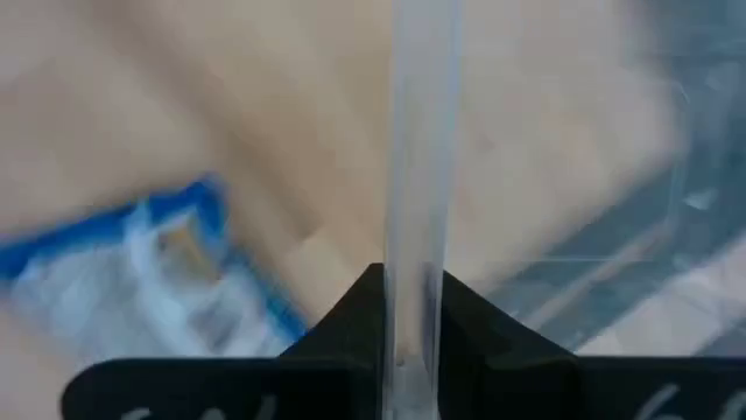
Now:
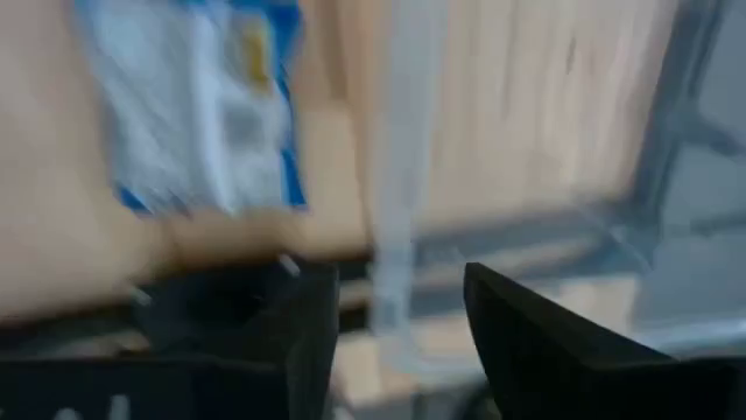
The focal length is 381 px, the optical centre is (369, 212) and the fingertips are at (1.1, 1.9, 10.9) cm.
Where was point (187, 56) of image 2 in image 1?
[132, 294]
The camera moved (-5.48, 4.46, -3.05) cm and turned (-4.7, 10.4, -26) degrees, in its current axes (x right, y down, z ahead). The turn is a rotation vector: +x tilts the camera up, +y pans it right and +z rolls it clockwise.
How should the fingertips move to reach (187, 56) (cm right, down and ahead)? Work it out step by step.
In image 1: (132, 294)
Lens distortion: small
Without the rotation = (132, 294) rotated by (4.7, -10.4, 26) degrees = (18, 128)
Shift in x = 18 − 187 = -169 px
Pixels from centre = 18 − 369 = -351 px
Depth = (focal length × move right − pixels from centre × move ahead) ÷ shift = (381 × (-5.48) − (-351) × (-3.05)) ÷ (-169) = (-2087.88 − 1070.55) ÷ (-169) = -3158.43 ÷ (-169) = 18.7 cm
Right of the camera = (x − centre x) × depth ÷ focal length = (187 − 369) × 18.7 ÷ 381 = -8.9 cm
Down from the camera = (y − centre y) × depth ÷ focal length = (56 − 212) × 18.7 ÷ 381 = -7.7 cm
From the fingertips = (right, down, depth) − fingertips = (-8.9, -7.7, 18.7) − (1.1, 1.9, 10.9) = (-10.0, -9.6, 7.8) cm
Between the fingers? no
